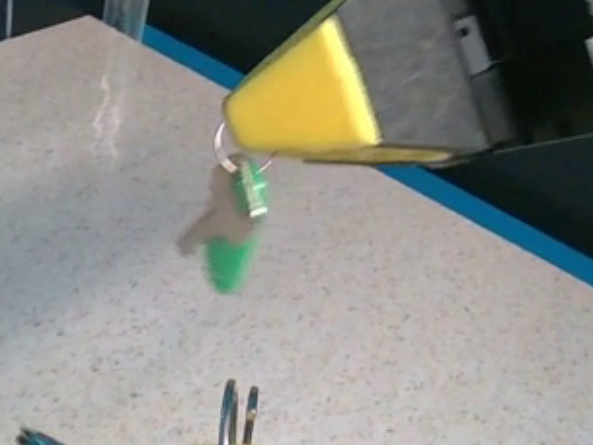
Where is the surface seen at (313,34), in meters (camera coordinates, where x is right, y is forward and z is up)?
(0.004, 0.194, 0.048)

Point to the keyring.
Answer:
[237, 426]

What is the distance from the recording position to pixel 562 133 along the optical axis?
0.689 ft

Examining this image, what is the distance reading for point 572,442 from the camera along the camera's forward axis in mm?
550

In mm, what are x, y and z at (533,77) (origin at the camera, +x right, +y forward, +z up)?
(64, 213, 40)

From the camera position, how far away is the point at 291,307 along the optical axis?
0.579m

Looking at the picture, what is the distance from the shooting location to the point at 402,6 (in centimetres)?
20.1

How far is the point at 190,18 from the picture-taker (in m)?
0.898

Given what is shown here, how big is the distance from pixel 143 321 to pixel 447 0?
1.221 ft

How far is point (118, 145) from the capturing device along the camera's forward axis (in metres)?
0.688

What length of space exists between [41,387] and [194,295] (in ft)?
0.454

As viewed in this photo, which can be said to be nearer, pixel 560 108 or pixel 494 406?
pixel 560 108

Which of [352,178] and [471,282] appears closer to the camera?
[471,282]

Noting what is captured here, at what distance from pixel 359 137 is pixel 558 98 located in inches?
2.17

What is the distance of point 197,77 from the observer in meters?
0.834

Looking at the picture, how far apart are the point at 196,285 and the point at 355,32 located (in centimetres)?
39.5

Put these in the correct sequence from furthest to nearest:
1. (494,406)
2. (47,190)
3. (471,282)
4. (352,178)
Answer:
(352,178), (471,282), (47,190), (494,406)

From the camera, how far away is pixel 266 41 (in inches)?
33.86
